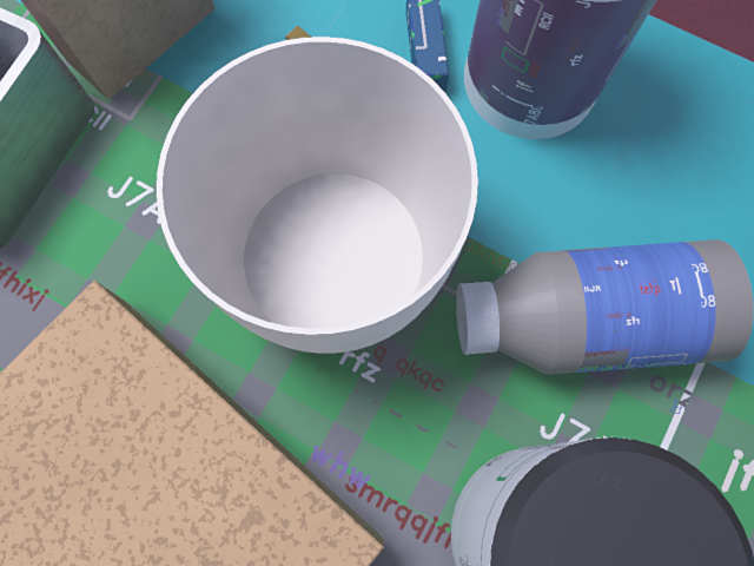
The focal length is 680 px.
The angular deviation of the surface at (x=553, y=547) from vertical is 90°.
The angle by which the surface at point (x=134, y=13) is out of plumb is 0°.
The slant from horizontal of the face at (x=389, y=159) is 78°.
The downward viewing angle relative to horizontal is 75°.
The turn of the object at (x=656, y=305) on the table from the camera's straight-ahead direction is 85°.
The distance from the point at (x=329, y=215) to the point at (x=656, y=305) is 151 mm.
